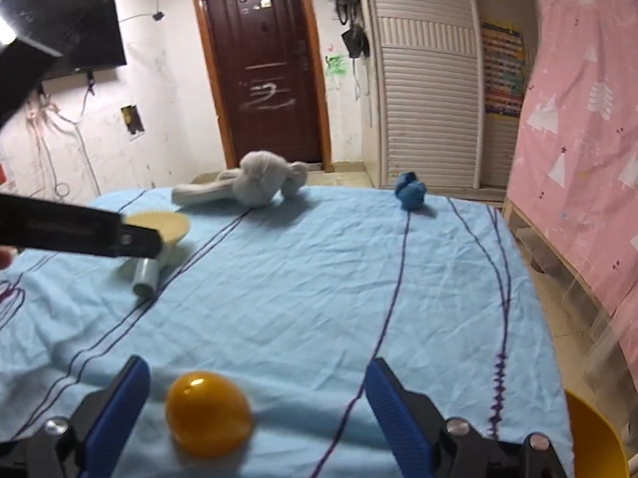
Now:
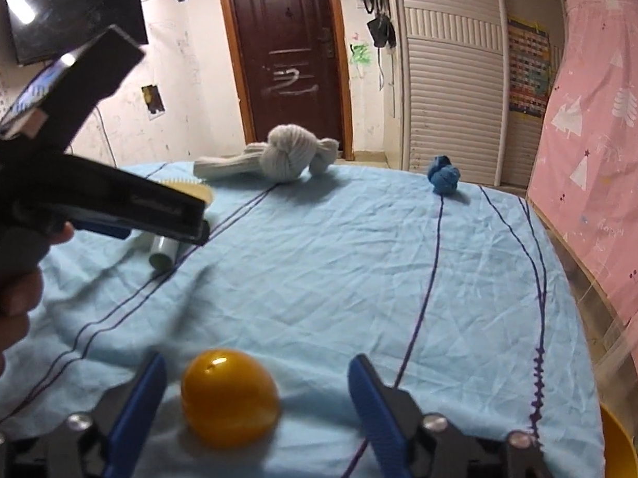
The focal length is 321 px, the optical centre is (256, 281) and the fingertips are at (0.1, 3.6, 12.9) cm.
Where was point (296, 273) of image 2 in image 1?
[267, 297]
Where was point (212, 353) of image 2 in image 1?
[190, 375]
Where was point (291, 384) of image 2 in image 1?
[262, 399]
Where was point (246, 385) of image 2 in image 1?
[222, 402]
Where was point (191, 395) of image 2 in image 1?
[174, 412]
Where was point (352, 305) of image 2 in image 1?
[318, 324]
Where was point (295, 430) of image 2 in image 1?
[268, 439]
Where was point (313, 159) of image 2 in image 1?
[284, 183]
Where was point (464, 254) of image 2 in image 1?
[428, 269]
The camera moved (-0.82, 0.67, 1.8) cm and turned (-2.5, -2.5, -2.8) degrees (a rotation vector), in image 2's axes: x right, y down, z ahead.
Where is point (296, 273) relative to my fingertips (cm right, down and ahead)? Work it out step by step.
Same point in image 1: (267, 297)
Lens distortion: small
With the camera's turn undone = (267, 297) rotated by (2.5, 2.5, 2.8) degrees = (281, 284)
Parallax in x = 281 - 296 = -15 px
Pixels from centre = 281 - 256 = 25 px
Depth = (focal length · move right - pixels from centre · move ahead) / parallax = (321 · (-0.82) - 25 · 1.8) / (-15) = (-263.22 - 45) / (-15) = -308.22 / (-15) = 20.5 cm
Right of the camera = (x - centre x) · depth / focal length = (296 - 256) · 20.5 / 321 = 2.6 cm
Down from the camera = (y - centre y) · depth / focal length = (273 - 281) · 20.5 / 321 = -0.5 cm
Offset = (right, down, depth) - fingertips = (2.6, -0.5, 20.5) - (0.1, 3.6, 12.9) = (2.5, -4.1, 7.6) cm
Would the fingertips close on that exact spot? no
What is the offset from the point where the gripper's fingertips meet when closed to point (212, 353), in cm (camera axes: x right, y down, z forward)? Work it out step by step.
Same point in image 1: (190, 375)
Lens distortion: too large to triangulate
Depth ≈ 12.1 cm
Right of the camera = (x - centre x) · depth / focal length = (212 - 256) · 12.1 / 321 = -1.7 cm
Down from the camera = (y - centre y) · depth / focal length = (353 - 281) · 12.1 / 321 = 2.7 cm
Offset = (right, down, depth) - fingertips = (-1.7, 2.7, 12.1) - (0.1, 3.6, 12.9) = (-1.8, -0.9, -0.8) cm
Would the fingertips close on that exact spot? maybe
